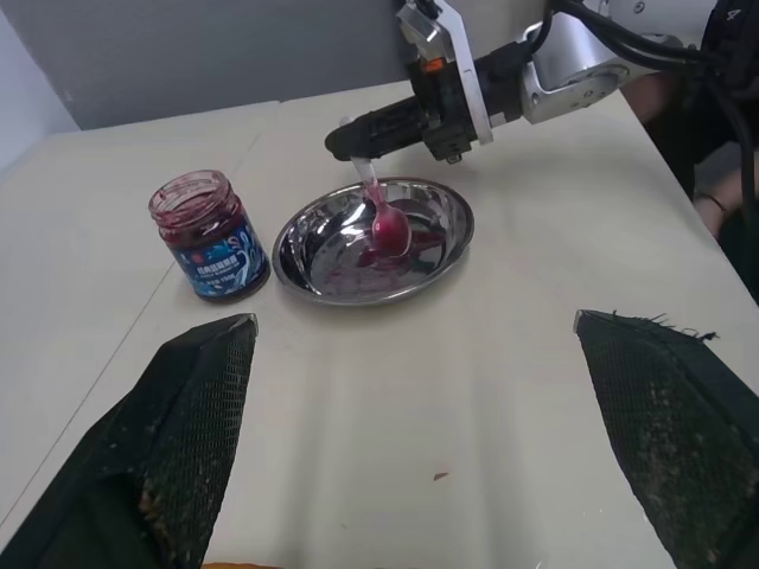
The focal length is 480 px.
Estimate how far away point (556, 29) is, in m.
0.281
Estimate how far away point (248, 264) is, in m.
0.326
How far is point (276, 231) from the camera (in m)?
0.404
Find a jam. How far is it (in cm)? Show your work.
Location: (198, 213)
Edge pixels: (179, 177), (239, 297)
Size in the image = √((239 − 179)² + (297 − 177)²) = 134 px
True size ≈ 8.8 cm
Distance = focal length × true size / size in the image = 480 × 8.8 / 134 = 31.5 cm
